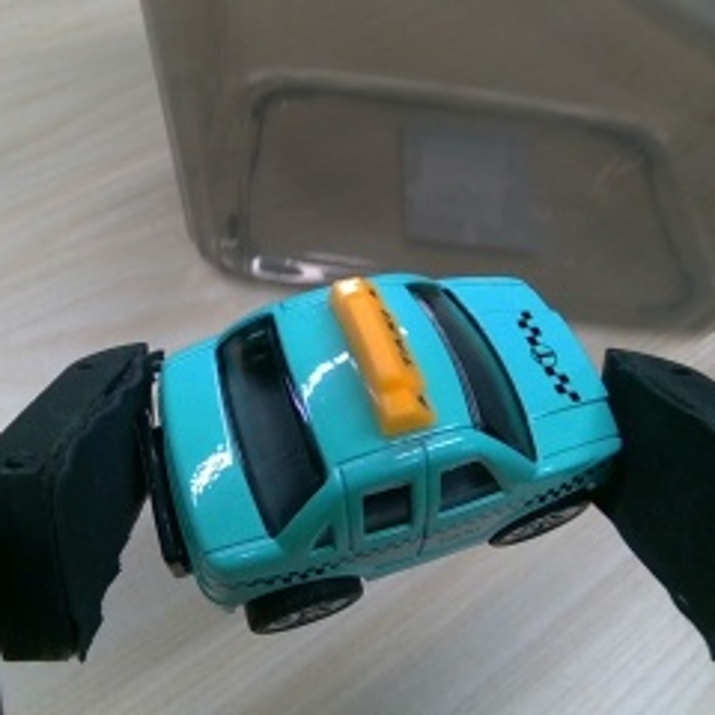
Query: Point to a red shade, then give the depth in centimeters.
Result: Red shade not visible.
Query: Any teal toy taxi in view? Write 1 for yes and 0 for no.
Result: 1
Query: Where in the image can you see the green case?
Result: Not in view.
